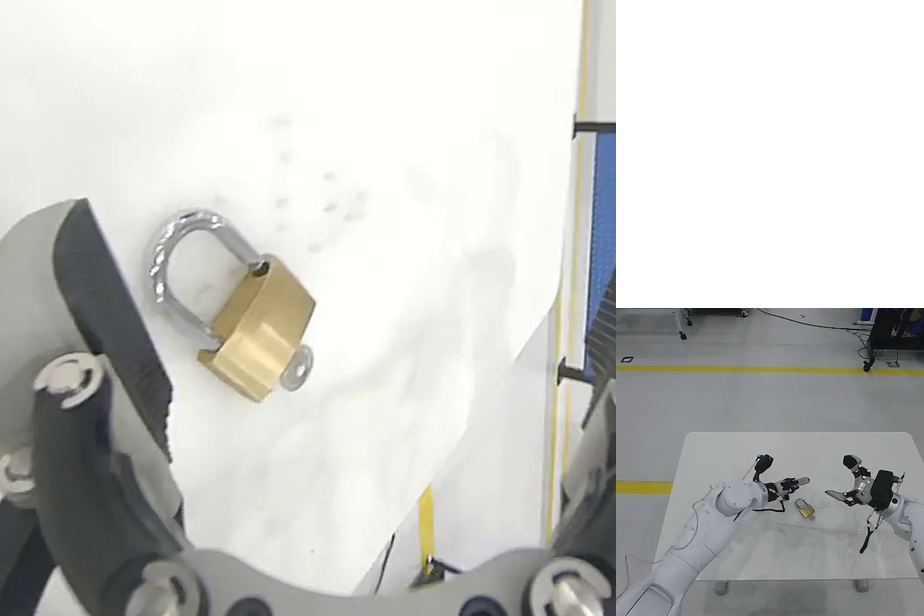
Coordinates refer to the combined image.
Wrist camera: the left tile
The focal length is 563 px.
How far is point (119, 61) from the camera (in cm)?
15.2
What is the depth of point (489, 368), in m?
0.487
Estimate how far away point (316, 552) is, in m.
0.290
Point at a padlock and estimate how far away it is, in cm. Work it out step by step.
Location: (262, 326)
Edge pixels: (202, 337), (278, 260)
Size in the image = √((278 - 202)² + (337 - 260)²) = 108 px
True size ≈ 3.8 cm
Distance = focal length · true size / size in the image = 563 · 3.8 / 108 = 19.8 cm
